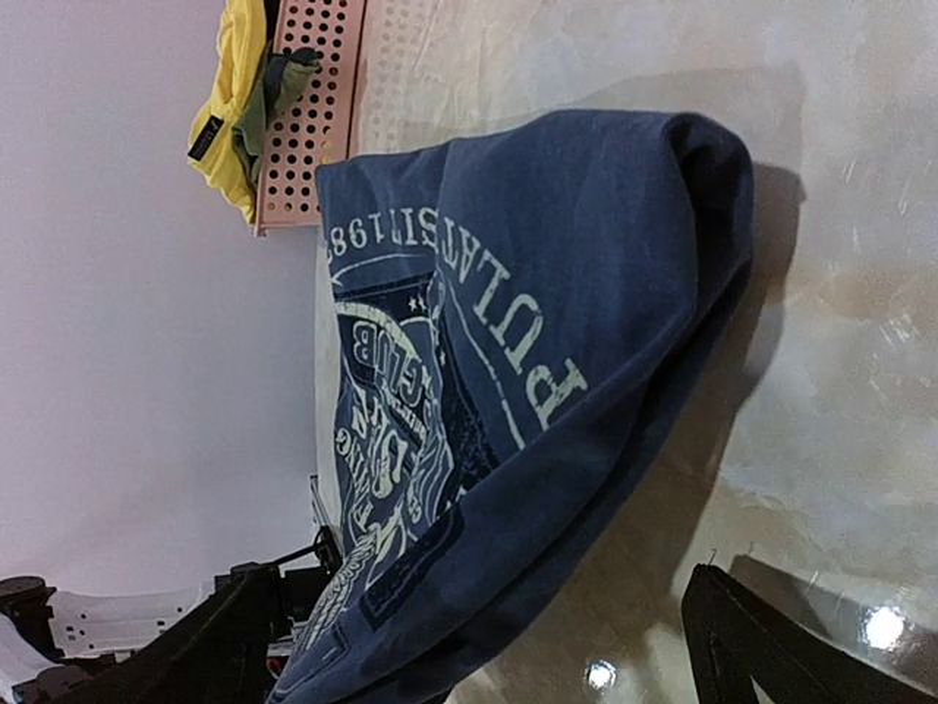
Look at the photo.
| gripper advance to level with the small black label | 32 cm |
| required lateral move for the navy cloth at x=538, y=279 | right |
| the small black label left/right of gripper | left |
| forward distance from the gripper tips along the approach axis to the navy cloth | 4 cm |
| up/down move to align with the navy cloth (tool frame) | up: 5 cm |
